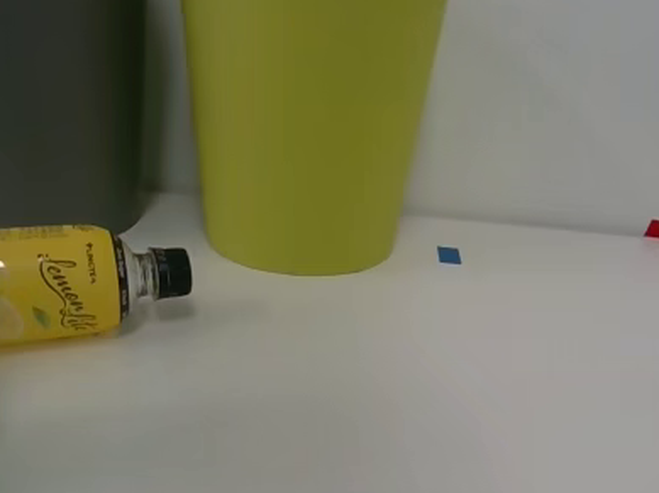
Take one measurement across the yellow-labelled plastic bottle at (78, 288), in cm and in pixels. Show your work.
Real size ≈ 6.1 cm
Opposite edges: (75, 226), (81, 334)
Apparent size = √((81 - 75)² + (334 - 226)²) = 108 px
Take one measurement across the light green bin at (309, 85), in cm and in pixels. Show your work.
Real size ≈ 16.9 cm
Opposite edges: (190, 85), (420, 114)
Apparent size = √((420 - 190)² + (114 - 85)²) = 232 px
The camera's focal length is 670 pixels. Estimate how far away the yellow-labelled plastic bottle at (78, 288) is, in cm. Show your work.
Depth = focal length × real size / apparent size = 670 × 6.1 / 108 = 37.8 cm
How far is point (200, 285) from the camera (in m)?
0.48
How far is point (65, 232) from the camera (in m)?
0.37
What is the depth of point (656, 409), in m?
0.40
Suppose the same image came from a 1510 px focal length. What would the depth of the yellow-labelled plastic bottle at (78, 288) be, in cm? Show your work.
Depth = focal length × real size / apparent size = 1510 × 6.1 / 108 = 85.3 cm
